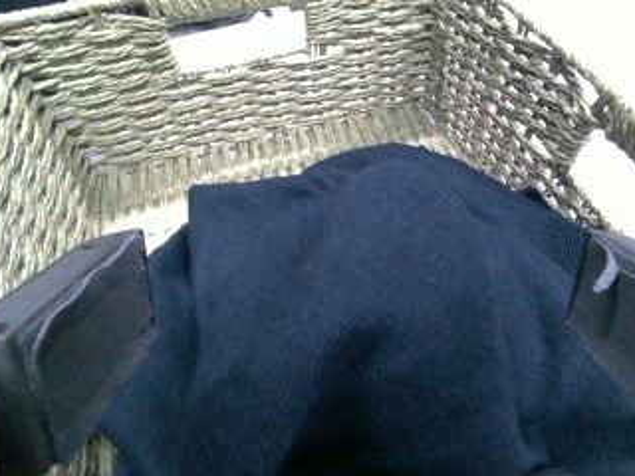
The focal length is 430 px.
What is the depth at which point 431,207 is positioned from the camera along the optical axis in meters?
0.115

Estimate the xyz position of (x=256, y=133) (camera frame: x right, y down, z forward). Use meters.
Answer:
(-0.043, -0.075, 0.310)

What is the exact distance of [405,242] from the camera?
0.108 metres

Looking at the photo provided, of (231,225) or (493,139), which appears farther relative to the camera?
(493,139)

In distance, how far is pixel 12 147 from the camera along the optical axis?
0.702 feet

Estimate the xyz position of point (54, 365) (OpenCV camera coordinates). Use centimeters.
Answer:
(-3.8, 1.9, 6.4)

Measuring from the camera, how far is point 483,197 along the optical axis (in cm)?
19.9

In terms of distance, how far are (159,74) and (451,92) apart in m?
0.184

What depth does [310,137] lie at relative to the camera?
31.0 centimetres

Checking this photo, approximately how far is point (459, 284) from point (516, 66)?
15.5 centimetres

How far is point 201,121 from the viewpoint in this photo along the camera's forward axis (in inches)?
11.51

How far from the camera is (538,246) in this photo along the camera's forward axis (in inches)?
6.88

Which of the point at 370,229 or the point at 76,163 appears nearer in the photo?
the point at 370,229

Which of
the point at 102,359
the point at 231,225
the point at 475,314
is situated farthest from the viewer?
the point at 231,225

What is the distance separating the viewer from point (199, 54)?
0.374m

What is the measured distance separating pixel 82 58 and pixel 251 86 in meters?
0.096

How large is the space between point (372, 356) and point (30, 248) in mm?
181
